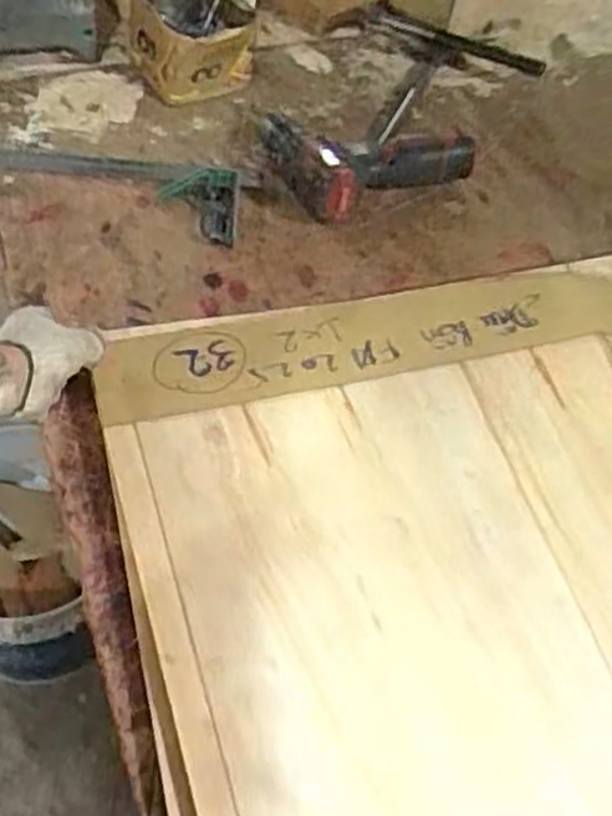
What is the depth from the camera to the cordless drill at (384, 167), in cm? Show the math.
Edge pixels: (259, 142), (475, 164)
Physical size across the view ≈ 21.0 cm
Apparent size = √((475 - 259)² + (164 - 142)²) = 217 px
Focal length ≈ 890 px
Depth = focal length · physical size / apparent size = 890 · 21.0 / 217 = 86.1 cm
